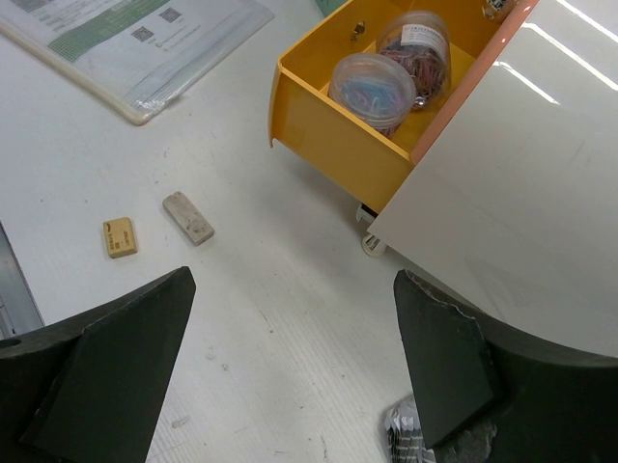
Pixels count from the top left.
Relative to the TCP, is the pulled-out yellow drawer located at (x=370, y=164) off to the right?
yes
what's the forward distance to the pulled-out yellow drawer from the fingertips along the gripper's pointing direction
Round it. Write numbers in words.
four inches
